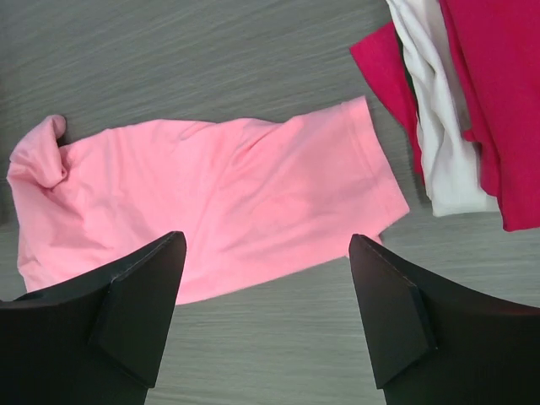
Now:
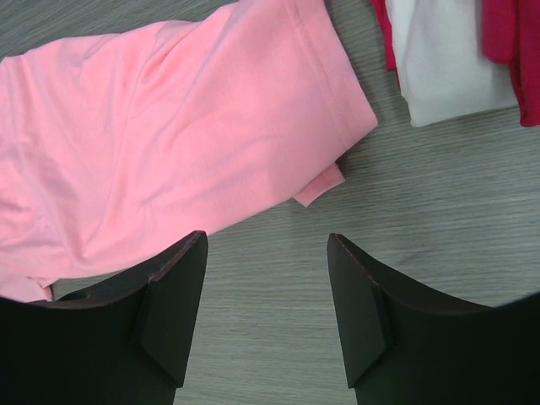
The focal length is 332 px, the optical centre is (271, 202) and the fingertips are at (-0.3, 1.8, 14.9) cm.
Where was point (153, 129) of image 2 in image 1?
[236, 198]
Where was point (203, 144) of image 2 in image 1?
[277, 213]
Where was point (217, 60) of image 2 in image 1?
[293, 155]
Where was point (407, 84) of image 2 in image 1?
[433, 193]
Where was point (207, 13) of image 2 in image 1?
[282, 117]
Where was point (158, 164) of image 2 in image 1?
[237, 224]
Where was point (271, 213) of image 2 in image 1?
[327, 265]
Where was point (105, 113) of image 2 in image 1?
[192, 181]
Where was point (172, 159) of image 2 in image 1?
[250, 221]
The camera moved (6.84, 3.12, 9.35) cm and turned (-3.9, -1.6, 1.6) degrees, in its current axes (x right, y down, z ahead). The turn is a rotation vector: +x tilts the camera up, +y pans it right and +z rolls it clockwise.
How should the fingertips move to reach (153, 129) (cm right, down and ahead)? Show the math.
Match in image 1: (236, 198)
Lens distortion: small
With the camera's turn undone = (236, 198) rotated by (3.9, 1.6, -1.6) degrees = (245, 176)
Shift in x = 245 − 153 = 92 px
Pixels from centre = 245 − 271 = -26 px
Depth = (focal length × move right − pixels from centre × move ahead) / shift = (332 × 6.84 − (-26) × 9.35) / 92 = (2270.88 − (-243.1)) / 92 = 2513.98 / 92 = 27.3 cm
Right of the camera = (x − centre x) × depth / focal length = (153 − 271) × 27.3 / 332 = -9.7 cm
Down from the camera = (y − centre y) × depth / focal length = (129 − 202) × 27.3 / 332 = -6.0 cm
Offset = (right, down, depth) − fingertips = (-9.7, -6.0, 27.3) − (-0.3, 1.8, 14.9) = (-9.4, -7.8, 12.4) cm
Would the fingertips close on that exact spot? no
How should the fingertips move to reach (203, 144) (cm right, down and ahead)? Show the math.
Match in image 1: (277, 213)
Lens distortion: small
With the camera's turn undone = (277, 213) rotated by (3.9, 1.6, -1.6) degrees = (286, 190)
Shift in x = 286 − 203 = 83 px
Pixels from centre = 286 − 271 = 15 px
Depth = (focal length × move right − pixels from centre × move ahead) / shift = (332 × 6.84 − 15 × 9.35) / 83 = (2270.88 − 140.25) / 83 = 2130.63 / 83 = 25.7 cm
Right of the camera = (x − centre x) × depth / focal length = (203 − 271) × 25.7 / 332 = -5.3 cm
Down from the camera = (y − centre y) × depth / focal length = (144 − 202) × 25.7 / 332 = -4.5 cm
Offset = (right, down, depth) − fingertips = (-5.3, -4.5, 25.7) − (-0.3, 1.8, 14.9) = (-5.0, -6.3, 10.8) cm
Would the fingertips close on that exact spot? no
